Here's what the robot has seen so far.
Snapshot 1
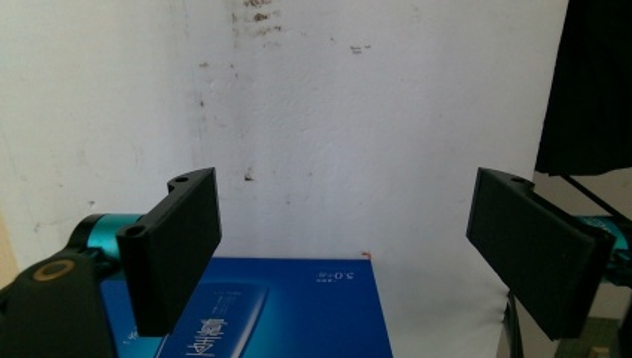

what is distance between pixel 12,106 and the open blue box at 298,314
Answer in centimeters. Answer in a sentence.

The real-world distance between pixel 12,106 and the open blue box at 298,314 is approximately 30.5 cm.

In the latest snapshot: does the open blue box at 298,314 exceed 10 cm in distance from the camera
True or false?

true

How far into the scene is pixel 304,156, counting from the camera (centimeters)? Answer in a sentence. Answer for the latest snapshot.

Measured from the camera, pixel 304,156 is 28.9 cm away.

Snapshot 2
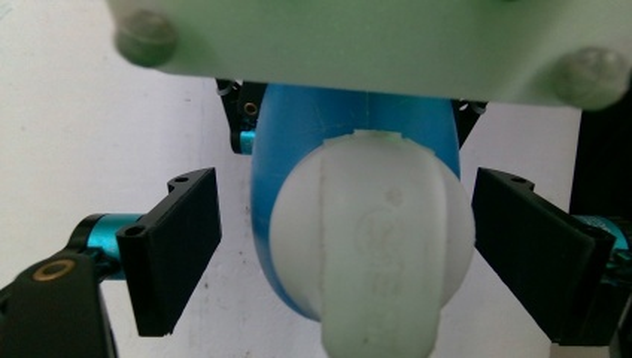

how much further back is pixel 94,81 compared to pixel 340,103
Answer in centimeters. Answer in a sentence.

The extra depth of pixel 94,81 over pixel 340,103 is 17.8 cm.

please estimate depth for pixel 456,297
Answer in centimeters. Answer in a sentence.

Pixel 456,297 has a depth from the camera of 26.8 cm.

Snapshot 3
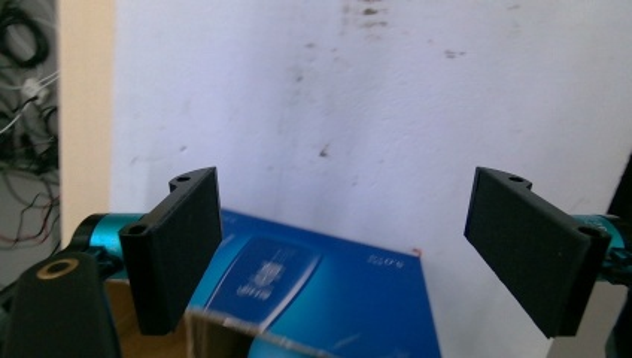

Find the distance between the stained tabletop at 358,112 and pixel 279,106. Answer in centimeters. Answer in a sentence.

Going straight from the stained tabletop at 358,112 to pixel 279,106 covers 7.8 cm.

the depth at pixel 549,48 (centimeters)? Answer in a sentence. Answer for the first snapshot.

Pixel 549,48 appears at a camera distance of 25.8 cm.

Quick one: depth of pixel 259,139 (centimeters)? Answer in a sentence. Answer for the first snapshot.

The estimated depth of pixel 259,139 from the camera is 28.6 cm.

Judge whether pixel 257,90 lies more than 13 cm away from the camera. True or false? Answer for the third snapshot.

true

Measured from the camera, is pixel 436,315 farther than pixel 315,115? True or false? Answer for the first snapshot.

true

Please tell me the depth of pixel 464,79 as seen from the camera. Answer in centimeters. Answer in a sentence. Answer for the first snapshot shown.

The estimated depth of pixel 464,79 from the camera is 26.7 cm.

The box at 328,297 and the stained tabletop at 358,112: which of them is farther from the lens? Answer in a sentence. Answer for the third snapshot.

As for the box at 328,297 and the stained tabletop at 358,112, the farther away is the stained tabletop.

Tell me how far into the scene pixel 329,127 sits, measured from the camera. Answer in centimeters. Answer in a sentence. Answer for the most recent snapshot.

Pixel 329,127 lies at roughly 31.6 cm from the camera.

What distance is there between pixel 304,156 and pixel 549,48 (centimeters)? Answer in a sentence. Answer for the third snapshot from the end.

Going straight from pixel 304,156 to pixel 549,48 covers 21.7 cm.

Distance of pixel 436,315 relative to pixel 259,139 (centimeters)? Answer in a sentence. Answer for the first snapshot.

Pixel 436,315 lies at a distance from pixel 259,139 of about 25.4 cm.

